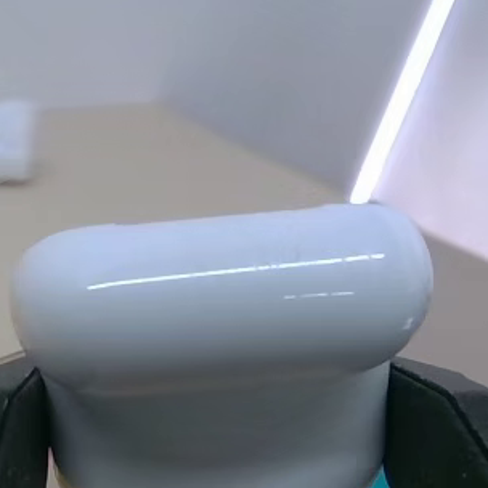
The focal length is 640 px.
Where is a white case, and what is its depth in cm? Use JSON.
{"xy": [222, 363], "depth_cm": 7.7}
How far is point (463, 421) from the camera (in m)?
0.076
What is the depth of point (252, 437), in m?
0.089
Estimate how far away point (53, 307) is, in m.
0.075
